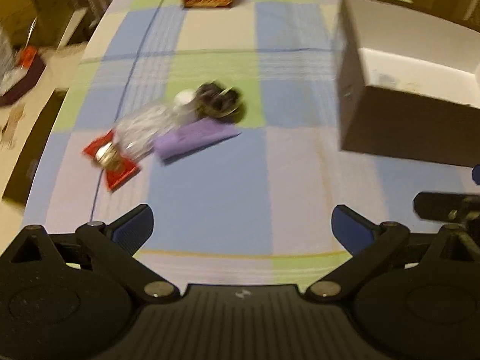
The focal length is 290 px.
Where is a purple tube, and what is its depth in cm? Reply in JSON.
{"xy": [205, 132], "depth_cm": 36.2}
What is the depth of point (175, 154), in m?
0.347
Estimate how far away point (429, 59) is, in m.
0.465
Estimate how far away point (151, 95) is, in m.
0.426
